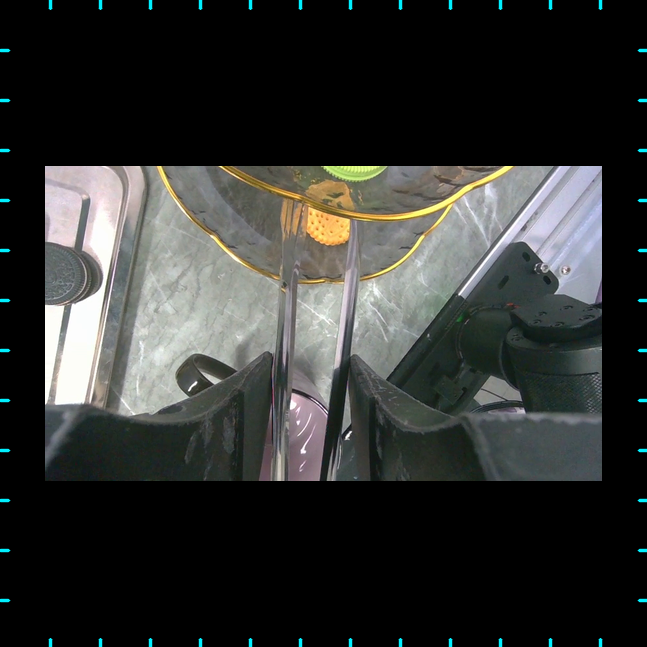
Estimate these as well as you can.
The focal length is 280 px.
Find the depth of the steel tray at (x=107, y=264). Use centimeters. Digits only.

22.3

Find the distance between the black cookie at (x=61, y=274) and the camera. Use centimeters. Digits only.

20.7

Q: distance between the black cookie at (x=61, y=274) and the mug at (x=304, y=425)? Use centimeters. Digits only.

20.9

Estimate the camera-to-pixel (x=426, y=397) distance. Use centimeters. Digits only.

27.8

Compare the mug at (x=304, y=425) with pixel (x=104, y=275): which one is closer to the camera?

mug at (x=304, y=425)

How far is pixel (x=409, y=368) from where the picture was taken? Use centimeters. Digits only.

27.5

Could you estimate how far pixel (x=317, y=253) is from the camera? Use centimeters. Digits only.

21.0

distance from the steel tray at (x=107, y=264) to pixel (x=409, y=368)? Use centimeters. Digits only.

27.6

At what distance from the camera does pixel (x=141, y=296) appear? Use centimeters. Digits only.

23.0

